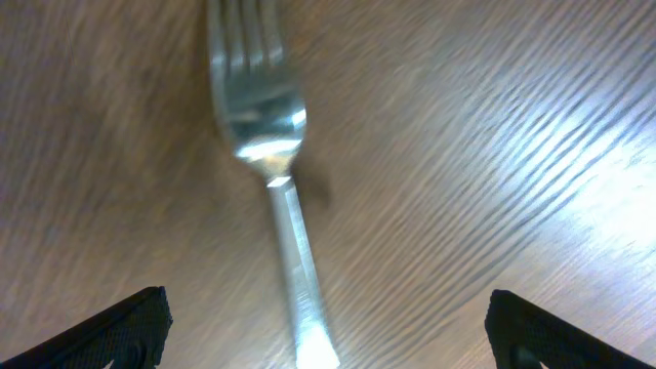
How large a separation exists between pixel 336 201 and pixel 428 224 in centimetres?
4.3

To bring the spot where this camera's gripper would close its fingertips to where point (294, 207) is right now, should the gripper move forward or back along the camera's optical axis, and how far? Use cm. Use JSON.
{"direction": "forward", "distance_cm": 4.7}

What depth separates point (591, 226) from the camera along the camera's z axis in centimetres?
15.2

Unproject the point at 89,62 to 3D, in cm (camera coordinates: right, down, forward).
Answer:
(-8.4, -4.3, 11.7)

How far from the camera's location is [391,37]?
118mm

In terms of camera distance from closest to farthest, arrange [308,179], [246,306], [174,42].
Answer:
[174,42] → [308,179] → [246,306]

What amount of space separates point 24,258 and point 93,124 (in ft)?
0.244

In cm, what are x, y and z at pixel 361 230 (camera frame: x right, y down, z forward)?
(1.6, 2.1, 14.7)

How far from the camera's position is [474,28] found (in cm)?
11.8

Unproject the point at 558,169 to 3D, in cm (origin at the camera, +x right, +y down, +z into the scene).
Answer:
(9.9, -0.6, 14.0)

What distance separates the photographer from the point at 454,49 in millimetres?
121

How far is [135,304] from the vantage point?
0.080 m

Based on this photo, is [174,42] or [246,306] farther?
[246,306]

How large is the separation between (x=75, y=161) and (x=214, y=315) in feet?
0.299

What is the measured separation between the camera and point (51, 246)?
144mm

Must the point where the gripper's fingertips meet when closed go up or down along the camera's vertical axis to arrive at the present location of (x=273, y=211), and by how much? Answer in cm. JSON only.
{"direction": "up", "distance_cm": 2.3}

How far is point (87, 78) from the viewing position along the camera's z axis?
0.391 ft

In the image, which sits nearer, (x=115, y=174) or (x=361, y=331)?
(x=115, y=174)

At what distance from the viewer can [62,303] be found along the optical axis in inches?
6.10

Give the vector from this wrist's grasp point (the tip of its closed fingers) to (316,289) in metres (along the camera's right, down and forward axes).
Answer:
(-0.004, 0.016, 0.063)

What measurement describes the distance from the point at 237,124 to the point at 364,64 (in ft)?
0.173

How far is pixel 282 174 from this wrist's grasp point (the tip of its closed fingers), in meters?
0.059

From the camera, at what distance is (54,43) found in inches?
4.51

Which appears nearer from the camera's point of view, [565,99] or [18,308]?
[565,99]

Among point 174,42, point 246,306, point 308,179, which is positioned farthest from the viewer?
point 246,306

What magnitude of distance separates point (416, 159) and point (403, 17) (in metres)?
0.053
